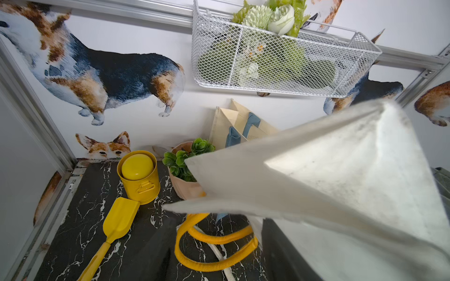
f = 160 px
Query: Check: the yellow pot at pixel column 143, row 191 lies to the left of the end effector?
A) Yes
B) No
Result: A
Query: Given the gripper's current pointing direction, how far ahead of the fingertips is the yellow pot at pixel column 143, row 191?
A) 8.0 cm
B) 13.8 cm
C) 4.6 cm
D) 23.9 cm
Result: D
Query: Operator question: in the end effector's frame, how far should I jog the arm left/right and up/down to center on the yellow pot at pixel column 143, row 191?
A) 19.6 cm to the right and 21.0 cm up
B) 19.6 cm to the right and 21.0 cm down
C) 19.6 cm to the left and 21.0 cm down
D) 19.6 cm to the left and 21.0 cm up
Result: C
